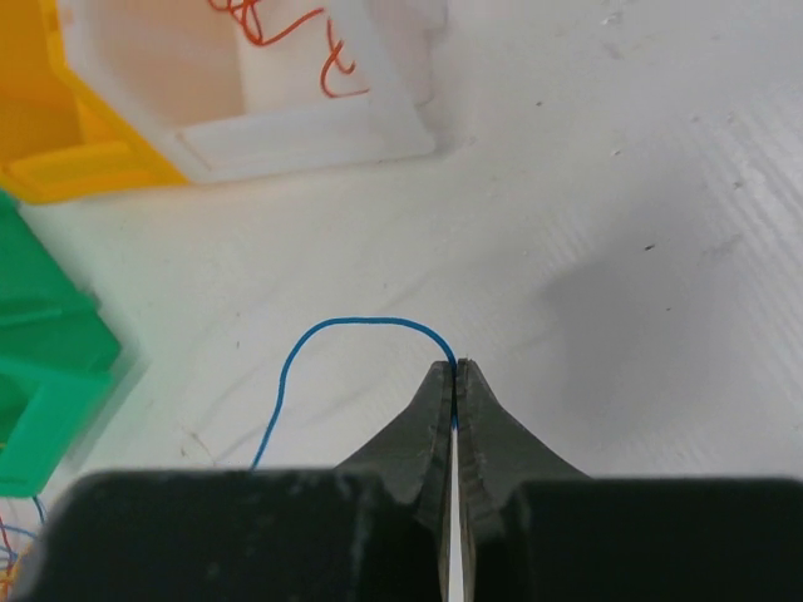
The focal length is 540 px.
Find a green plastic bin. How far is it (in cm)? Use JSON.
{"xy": [21, 341], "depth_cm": 27.9}
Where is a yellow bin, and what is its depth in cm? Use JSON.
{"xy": [21, 122], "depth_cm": 28.0}
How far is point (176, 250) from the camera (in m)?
0.299
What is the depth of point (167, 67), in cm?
22.2
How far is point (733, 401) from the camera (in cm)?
20.3
